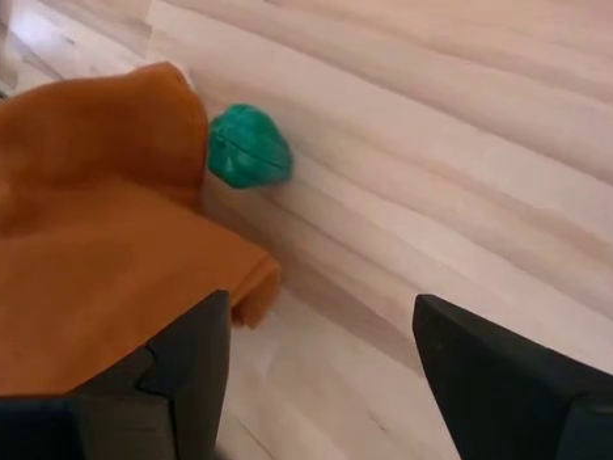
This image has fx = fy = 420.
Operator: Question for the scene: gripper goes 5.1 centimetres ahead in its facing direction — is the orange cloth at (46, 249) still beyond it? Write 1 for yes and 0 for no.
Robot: 1
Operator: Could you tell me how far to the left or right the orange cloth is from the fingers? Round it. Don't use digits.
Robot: eleven centimetres left
